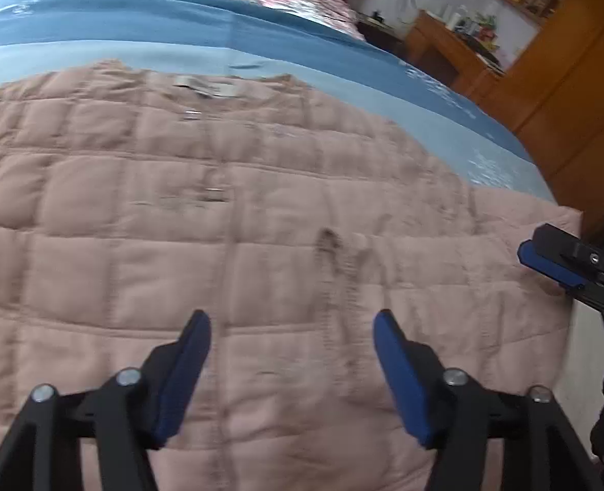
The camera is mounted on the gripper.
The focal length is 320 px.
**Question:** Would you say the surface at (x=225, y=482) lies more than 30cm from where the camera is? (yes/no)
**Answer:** No

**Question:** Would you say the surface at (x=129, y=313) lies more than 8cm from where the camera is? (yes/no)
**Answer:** Yes

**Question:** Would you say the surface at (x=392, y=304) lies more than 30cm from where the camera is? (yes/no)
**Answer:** No

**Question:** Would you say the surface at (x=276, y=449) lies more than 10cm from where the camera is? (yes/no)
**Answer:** Yes

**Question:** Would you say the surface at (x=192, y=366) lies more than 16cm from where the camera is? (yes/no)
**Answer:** No

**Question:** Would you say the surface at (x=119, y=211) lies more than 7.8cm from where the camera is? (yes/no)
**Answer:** Yes

